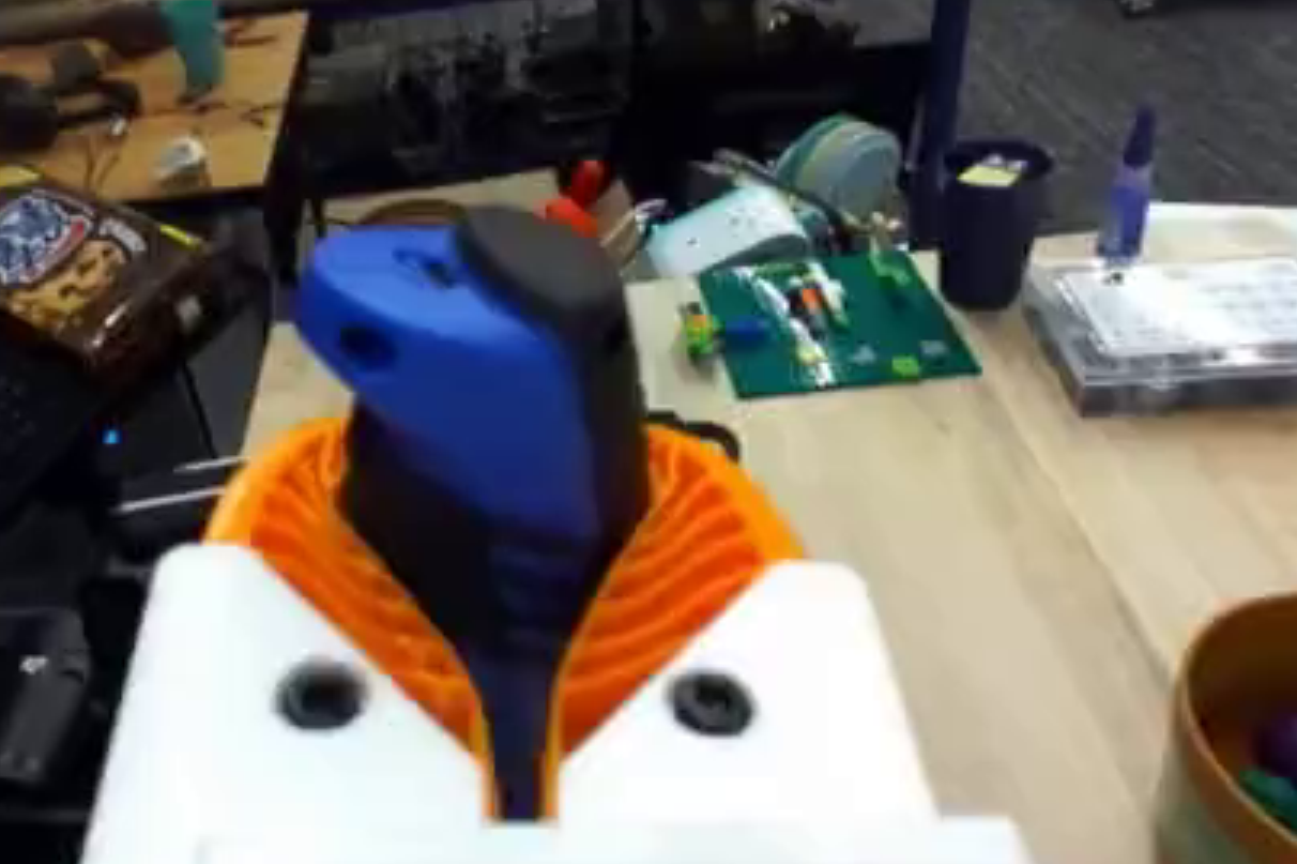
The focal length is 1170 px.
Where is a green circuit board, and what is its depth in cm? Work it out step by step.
Location: (878, 329)
Endpoints: (722, 335), (945, 311)
Apparent span = √((945 - 722)² + (335 - 311)²) = 224 px
Real span ≈ 16.3 cm
Depth = focal length · real span / apparent span = 1170 · 16.3 / 224 = 85.1 cm
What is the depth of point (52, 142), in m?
1.561
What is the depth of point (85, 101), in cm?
165.2
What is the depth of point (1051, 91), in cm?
311.4
